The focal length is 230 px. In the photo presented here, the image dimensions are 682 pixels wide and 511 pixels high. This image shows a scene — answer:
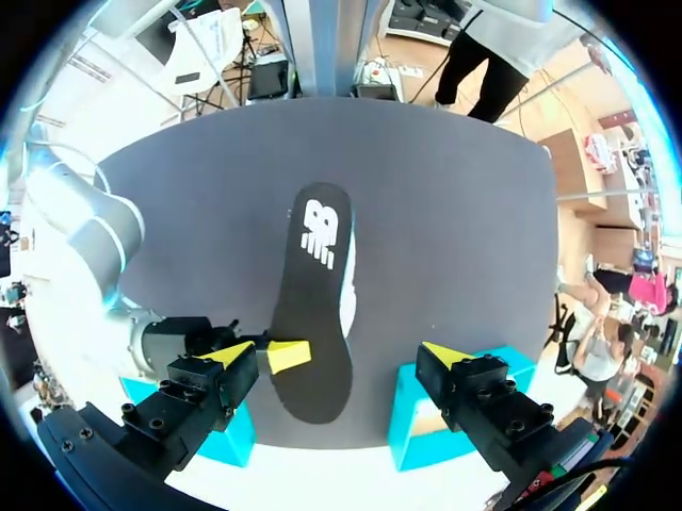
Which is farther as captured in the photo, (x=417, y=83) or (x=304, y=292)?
(x=417, y=83)

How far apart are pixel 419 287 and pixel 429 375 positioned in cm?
41.8

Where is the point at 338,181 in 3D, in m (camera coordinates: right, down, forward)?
(-0.002, -0.167, 0.455)

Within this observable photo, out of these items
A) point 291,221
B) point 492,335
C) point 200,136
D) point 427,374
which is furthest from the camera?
point 492,335

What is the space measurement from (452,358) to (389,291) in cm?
40.7

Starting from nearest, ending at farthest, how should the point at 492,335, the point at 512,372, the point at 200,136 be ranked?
the point at 512,372
the point at 200,136
the point at 492,335

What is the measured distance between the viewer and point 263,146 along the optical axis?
44.1 cm

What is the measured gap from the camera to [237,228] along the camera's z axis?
0.456 meters

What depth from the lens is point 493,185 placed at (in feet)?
1.522

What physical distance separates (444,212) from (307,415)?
1.555 ft

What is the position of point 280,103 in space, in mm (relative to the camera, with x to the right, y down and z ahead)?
(-139, -375, 431)

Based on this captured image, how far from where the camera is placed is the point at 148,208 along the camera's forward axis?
17.30 inches

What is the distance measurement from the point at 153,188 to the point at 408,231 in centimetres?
66.6

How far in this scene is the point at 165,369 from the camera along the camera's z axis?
0.161 m

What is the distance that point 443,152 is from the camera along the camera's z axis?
0.454 meters

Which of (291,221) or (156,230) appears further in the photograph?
(156,230)

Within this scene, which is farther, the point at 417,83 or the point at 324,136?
the point at 417,83

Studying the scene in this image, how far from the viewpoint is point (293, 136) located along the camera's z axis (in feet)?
1.448

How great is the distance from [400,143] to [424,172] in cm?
8.8

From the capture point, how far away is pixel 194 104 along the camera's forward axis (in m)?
1.089

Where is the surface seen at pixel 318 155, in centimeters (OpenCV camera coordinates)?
(-4.5, -22.6, 44.8)

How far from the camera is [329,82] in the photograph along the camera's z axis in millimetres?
664

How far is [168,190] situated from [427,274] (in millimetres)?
673
